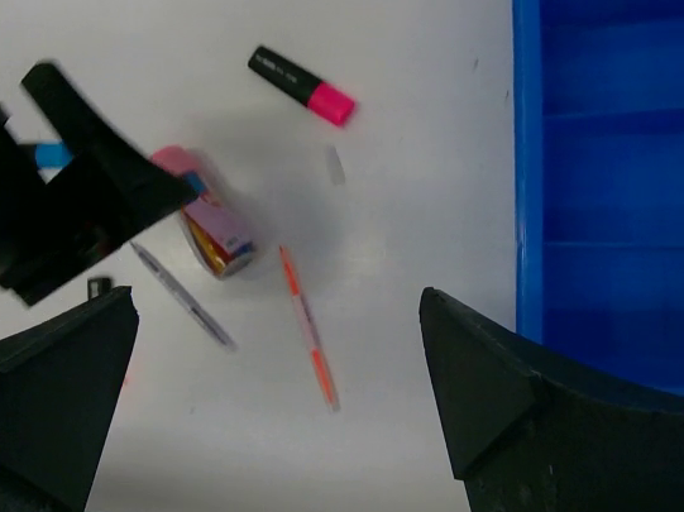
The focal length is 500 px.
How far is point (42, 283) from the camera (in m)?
0.278
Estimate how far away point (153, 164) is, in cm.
30.1
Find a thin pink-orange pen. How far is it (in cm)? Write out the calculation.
Location: (302, 312)
Opposite edges: (282, 247), (335, 410)
Apparent span = sqrt((335 - 282)^2 + (410 - 247)^2) = 171 px
Physical span: about 14.4 cm
Distance from the camera = focal length * physical span / apparent span = 500 * 14.4 / 171 = 42.1 cm
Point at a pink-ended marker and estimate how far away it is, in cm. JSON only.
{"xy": [302, 85], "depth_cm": 42.1}
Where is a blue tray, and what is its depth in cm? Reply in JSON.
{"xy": [601, 49], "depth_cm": 36.3}
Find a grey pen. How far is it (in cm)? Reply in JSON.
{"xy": [204, 319], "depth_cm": 45.2}
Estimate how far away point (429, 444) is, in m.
0.389
